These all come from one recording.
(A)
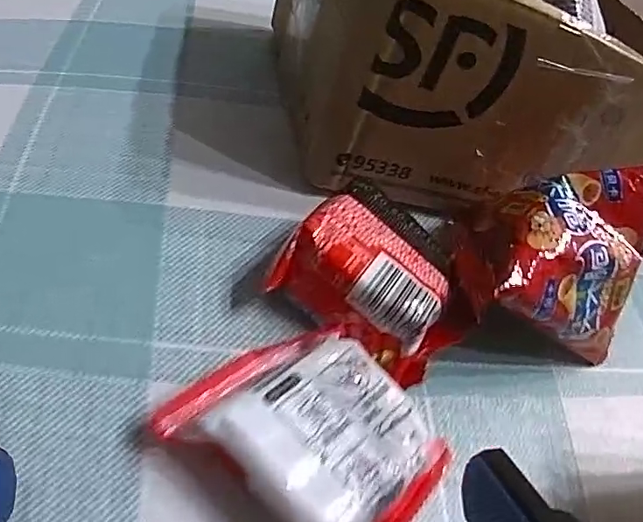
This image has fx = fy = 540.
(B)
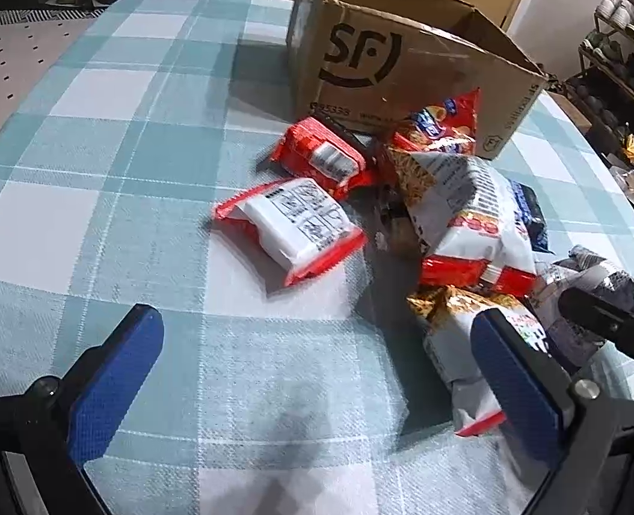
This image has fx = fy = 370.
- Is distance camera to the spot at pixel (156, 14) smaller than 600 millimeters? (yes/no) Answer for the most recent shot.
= yes
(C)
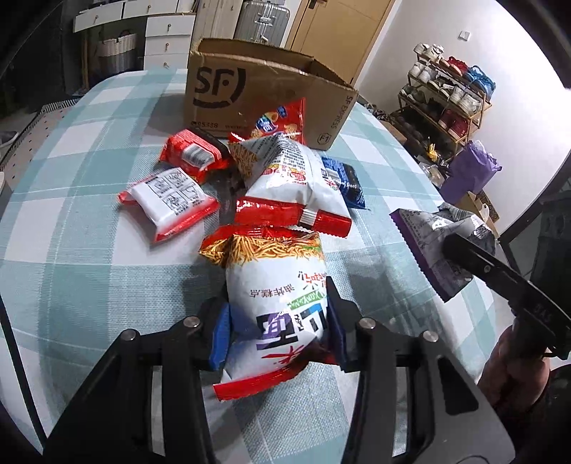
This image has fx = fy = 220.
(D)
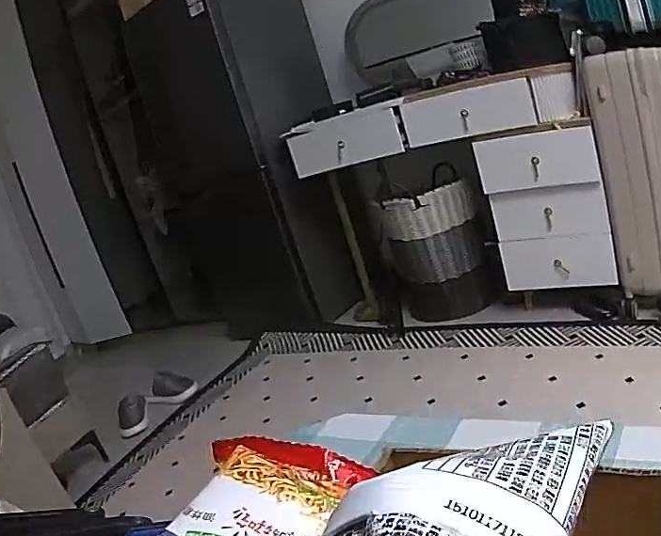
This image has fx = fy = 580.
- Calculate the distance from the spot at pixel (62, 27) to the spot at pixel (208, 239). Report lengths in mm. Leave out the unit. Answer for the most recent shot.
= 1548
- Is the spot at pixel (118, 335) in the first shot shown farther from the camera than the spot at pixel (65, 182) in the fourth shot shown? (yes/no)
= no
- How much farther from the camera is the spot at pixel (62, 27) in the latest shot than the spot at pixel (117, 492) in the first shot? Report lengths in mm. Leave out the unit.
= 2601
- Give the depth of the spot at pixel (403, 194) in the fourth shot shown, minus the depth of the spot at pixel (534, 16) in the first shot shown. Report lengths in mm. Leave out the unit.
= 1979
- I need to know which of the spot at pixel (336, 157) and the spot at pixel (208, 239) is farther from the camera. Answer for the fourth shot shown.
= spot at pixel (208, 239)
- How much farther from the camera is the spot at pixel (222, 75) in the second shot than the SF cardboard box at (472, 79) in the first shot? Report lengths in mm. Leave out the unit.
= 143
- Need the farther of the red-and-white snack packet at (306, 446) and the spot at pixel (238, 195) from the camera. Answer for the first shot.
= spot at pixel (238, 195)
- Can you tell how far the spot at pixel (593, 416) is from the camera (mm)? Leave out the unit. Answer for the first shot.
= 224
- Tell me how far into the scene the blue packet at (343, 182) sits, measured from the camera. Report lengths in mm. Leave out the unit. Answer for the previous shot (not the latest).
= 245
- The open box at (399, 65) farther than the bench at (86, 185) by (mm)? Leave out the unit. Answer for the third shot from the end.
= 49
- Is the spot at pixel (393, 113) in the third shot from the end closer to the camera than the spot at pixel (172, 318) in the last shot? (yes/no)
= yes
